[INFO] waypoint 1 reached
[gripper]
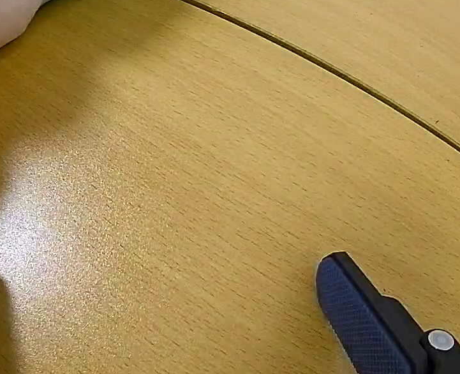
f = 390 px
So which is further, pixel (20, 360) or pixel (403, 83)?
pixel (403, 83)
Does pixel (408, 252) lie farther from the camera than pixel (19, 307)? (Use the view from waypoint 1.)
yep
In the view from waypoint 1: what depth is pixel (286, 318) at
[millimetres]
113
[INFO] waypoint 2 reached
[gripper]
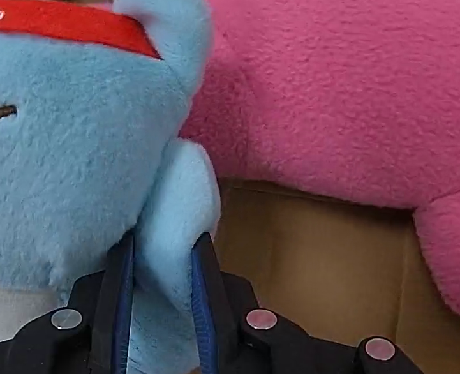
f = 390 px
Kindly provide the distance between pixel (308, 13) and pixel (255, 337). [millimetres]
108
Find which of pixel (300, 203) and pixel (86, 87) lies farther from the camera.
pixel (300, 203)
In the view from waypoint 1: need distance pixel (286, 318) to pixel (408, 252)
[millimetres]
52
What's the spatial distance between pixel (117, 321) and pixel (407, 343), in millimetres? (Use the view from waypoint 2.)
149
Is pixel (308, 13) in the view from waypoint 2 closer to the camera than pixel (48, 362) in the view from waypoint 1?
nope
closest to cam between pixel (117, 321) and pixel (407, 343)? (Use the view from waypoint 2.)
pixel (117, 321)
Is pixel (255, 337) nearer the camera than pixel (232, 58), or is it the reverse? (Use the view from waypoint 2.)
pixel (255, 337)
